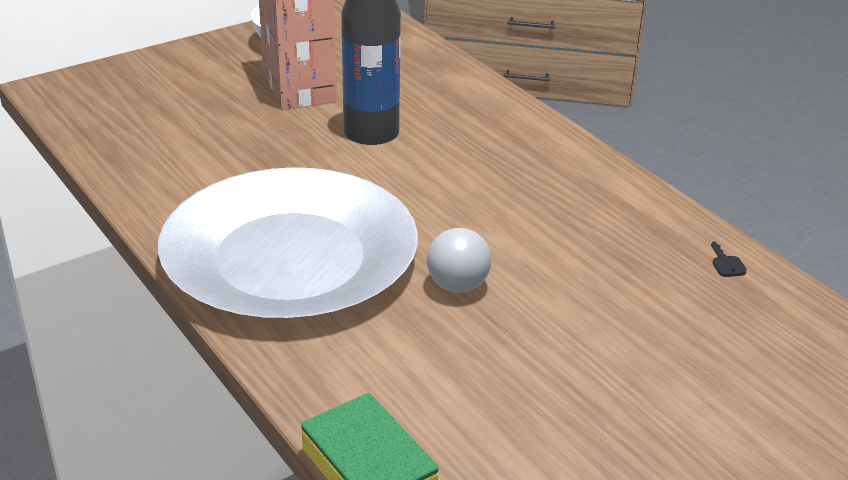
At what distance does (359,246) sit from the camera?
1.079 meters

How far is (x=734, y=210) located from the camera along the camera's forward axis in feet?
9.369

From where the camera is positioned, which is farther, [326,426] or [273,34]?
[273,34]

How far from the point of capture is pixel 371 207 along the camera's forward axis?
1.112 meters

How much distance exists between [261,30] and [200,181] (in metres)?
0.240

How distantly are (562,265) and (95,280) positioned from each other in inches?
32.71

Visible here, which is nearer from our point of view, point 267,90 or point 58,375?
point 267,90

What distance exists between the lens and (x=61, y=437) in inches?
69.30

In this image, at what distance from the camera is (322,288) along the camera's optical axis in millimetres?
1027

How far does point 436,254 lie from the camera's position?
100.5cm

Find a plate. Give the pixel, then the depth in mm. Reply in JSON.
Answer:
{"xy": [287, 242], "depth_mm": 1082}

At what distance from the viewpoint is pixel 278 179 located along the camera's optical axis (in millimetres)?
1140

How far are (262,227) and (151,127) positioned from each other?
235 mm

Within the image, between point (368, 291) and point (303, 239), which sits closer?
point (368, 291)

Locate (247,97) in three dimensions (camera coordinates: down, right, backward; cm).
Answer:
(-16.0, -19.8, -131.3)

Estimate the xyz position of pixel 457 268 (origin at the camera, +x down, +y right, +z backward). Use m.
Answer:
(0.024, 0.029, -0.997)

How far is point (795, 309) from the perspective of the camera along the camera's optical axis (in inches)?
40.36

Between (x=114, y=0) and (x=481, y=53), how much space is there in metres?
1.874
